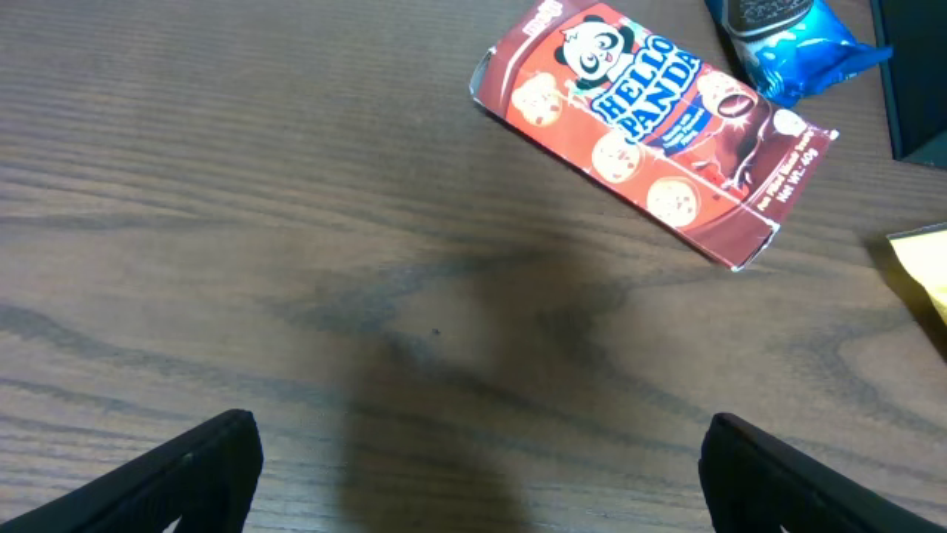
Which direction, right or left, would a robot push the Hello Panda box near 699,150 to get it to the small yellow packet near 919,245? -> right
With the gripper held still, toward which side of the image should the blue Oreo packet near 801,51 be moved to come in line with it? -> left
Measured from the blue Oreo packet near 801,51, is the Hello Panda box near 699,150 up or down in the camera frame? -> down
